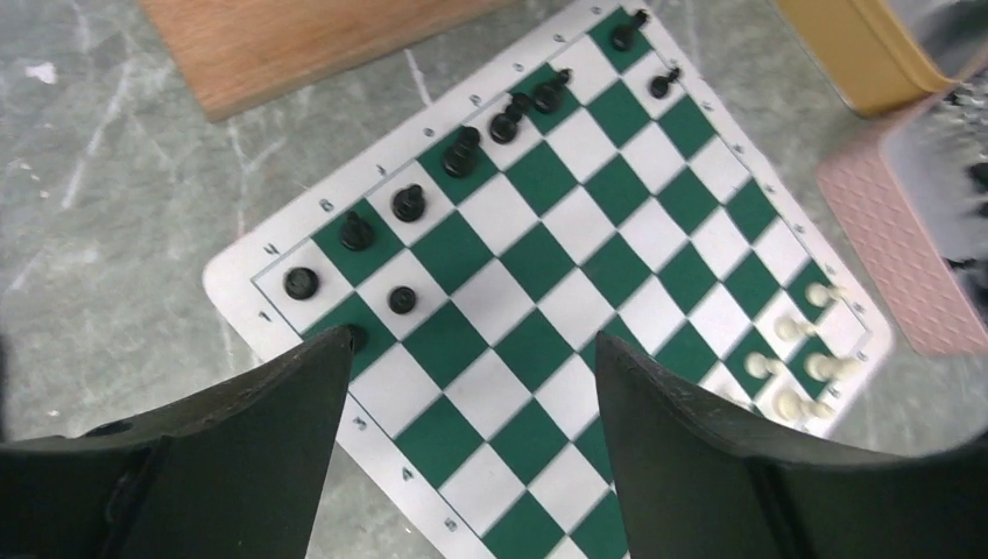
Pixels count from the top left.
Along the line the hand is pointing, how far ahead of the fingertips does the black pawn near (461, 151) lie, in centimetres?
14.1 cm
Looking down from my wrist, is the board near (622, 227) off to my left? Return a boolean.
false
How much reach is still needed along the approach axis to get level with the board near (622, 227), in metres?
0.150 m
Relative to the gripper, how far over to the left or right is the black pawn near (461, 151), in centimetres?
left 1.2 cm
